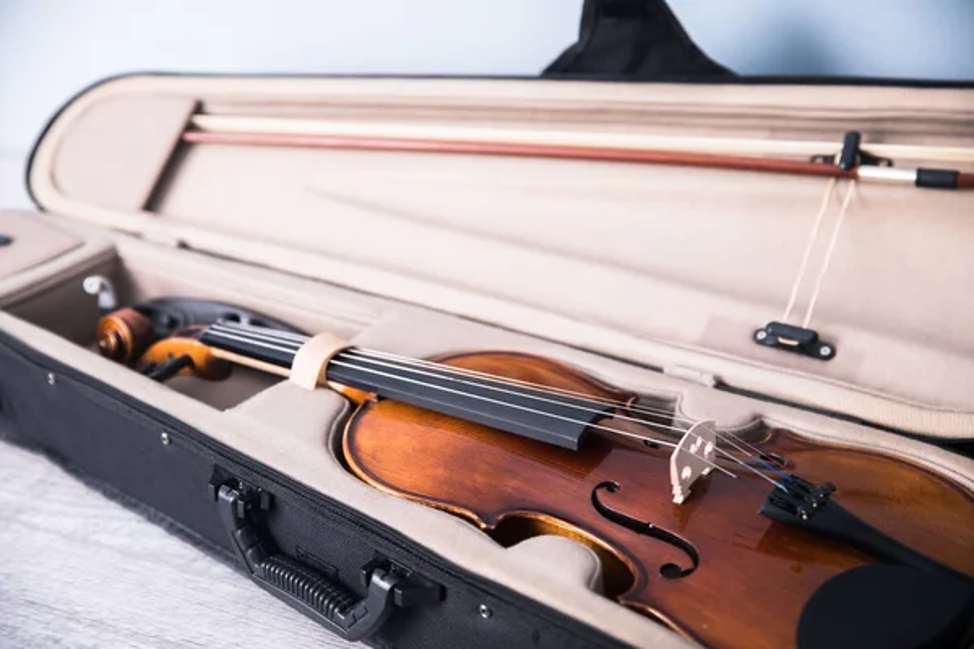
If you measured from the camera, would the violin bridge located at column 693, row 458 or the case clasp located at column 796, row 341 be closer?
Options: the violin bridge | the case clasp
the violin bridge
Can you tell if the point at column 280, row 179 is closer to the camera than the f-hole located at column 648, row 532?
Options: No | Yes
No
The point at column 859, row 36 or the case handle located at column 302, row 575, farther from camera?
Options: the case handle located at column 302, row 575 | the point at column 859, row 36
the point at column 859, row 36
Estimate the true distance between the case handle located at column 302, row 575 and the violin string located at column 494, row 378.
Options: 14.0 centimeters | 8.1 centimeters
14.0 centimeters
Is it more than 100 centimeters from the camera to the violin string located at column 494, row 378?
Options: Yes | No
No
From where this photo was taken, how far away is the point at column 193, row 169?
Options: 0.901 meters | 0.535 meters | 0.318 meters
0.901 meters
